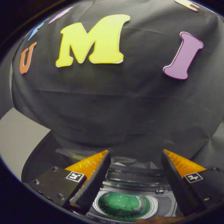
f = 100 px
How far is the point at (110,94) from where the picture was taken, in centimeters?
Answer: 49.7 cm
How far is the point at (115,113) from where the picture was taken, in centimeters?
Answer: 56.4 cm
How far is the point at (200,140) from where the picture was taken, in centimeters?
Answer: 40.3 cm
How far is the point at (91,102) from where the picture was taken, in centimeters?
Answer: 54.9 cm
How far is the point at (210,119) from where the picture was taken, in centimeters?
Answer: 33.7 cm
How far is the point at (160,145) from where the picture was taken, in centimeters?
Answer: 60.3 cm
